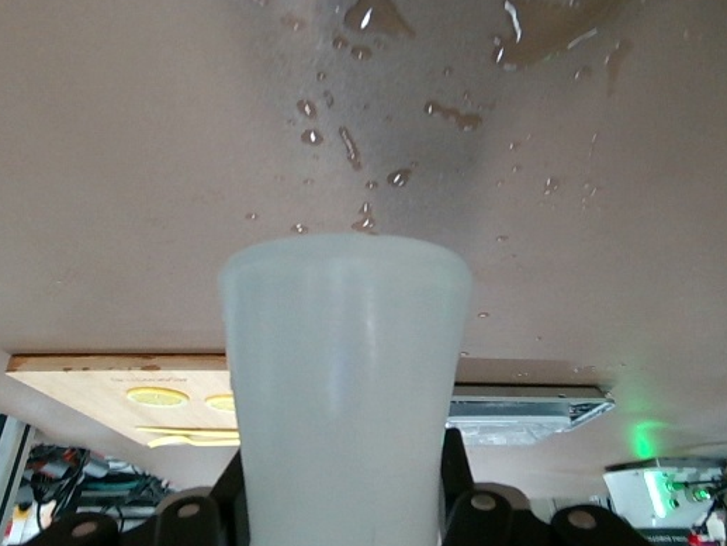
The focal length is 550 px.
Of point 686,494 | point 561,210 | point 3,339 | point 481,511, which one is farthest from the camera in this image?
point 686,494

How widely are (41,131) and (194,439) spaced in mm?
576

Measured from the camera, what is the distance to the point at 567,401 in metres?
0.567

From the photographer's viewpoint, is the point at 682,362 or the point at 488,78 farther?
the point at 682,362

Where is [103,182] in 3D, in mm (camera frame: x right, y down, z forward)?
(-129, -45, 275)

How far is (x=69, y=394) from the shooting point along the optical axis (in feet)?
1.830

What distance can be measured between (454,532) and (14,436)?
686mm

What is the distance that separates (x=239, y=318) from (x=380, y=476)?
4.9 centimetres

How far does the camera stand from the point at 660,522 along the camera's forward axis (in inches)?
39.57

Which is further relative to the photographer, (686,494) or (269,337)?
(686,494)

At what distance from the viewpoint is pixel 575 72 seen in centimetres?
20.7

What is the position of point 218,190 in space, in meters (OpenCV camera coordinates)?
(-0.074, -0.042, 0.281)

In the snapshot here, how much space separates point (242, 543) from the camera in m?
0.130

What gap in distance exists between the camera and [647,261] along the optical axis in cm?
34.1

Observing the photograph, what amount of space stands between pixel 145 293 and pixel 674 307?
0.390m

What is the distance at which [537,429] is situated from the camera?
0.604 meters

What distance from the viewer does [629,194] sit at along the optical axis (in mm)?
277
